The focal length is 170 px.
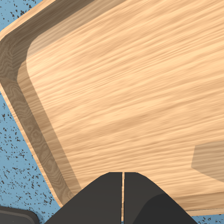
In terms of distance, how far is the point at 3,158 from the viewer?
187 millimetres

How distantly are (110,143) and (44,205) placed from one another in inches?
4.45

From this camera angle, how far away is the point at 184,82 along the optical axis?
0.334 feet

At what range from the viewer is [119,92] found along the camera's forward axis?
0.390 ft

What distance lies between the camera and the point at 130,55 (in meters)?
0.109

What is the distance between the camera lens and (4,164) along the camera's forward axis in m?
0.190

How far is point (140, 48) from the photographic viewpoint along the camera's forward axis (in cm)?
10.6

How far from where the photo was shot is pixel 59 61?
129mm

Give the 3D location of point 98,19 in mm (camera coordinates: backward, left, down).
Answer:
(-111, 8, -59)

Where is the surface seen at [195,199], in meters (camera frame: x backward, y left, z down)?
(-0.115, -0.058, 0.060)

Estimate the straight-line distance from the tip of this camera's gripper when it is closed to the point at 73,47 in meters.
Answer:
0.094

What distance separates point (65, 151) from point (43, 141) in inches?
0.82

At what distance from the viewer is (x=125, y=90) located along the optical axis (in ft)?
0.384

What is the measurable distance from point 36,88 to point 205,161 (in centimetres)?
13.7

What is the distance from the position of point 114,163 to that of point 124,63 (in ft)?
0.253

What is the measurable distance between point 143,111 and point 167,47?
0.043 meters

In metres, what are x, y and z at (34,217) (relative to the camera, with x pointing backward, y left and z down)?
(-0.190, 0.081, 0.112)

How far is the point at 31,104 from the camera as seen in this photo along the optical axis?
150 millimetres

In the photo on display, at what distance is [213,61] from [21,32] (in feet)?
0.419
